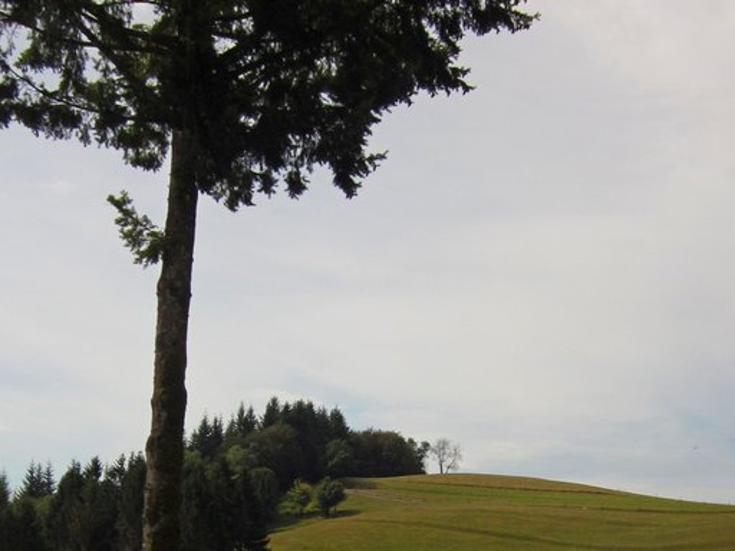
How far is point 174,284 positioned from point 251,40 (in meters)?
3.79

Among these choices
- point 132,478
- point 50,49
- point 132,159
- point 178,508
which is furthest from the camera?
point 132,478

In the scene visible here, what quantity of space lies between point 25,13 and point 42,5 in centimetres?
29

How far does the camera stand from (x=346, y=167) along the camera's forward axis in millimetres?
13146

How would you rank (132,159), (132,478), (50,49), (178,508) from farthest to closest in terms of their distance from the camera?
(132,478), (132,159), (50,49), (178,508)

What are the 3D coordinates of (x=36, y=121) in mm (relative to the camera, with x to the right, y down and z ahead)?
(-5583, -2604, 12896)

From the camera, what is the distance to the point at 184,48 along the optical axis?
11.1 m

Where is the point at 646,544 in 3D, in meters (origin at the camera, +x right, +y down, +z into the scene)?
(23.12, 22.28, 63.68)

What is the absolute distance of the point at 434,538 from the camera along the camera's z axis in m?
70.0

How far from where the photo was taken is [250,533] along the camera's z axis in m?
61.9

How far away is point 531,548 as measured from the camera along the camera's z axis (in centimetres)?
6354

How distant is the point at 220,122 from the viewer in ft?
36.2

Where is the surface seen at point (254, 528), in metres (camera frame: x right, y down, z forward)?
(-9.17, 20.62, 62.34)

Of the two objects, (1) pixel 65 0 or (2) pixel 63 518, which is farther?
(2) pixel 63 518

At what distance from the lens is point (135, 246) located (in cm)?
1095

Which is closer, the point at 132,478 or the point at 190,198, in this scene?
the point at 190,198

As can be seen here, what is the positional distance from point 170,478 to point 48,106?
6.72 m

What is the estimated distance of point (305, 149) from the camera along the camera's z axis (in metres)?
12.8

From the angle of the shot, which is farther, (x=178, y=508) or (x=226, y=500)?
(x=226, y=500)

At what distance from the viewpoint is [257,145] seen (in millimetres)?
11855

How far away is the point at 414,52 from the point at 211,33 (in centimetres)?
313

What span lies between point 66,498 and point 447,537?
35382 millimetres

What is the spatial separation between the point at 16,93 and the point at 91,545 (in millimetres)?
59048
